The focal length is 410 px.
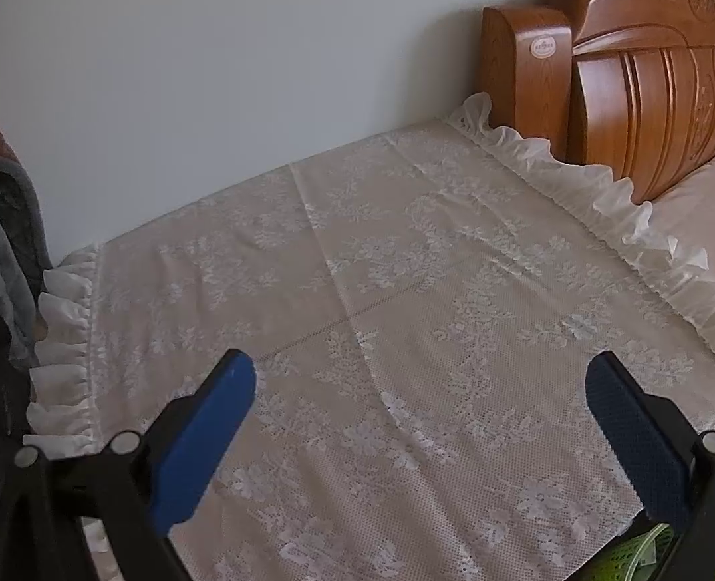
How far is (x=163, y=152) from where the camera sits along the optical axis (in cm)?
48.2

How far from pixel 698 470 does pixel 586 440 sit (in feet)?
0.869

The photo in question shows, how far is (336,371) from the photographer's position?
1.164 feet

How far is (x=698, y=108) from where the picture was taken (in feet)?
2.344

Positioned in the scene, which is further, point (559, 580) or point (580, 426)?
point (580, 426)

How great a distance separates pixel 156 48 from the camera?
39.4cm

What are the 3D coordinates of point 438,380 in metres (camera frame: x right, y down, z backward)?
(0.067, 0.077, -0.337)

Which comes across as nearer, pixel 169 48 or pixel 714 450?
pixel 714 450

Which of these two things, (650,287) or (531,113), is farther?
(531,113)

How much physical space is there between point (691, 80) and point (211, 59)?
1.055 meters

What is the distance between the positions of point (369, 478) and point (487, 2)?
25.80 inches

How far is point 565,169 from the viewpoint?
0.457 meters

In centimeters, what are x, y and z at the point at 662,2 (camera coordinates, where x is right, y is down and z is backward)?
(61.6, -59.5, -51.4)

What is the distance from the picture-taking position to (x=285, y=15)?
43.0cm

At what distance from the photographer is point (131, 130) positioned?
44.3cm

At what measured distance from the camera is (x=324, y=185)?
0.530 metres

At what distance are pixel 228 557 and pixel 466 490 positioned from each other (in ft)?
0.632
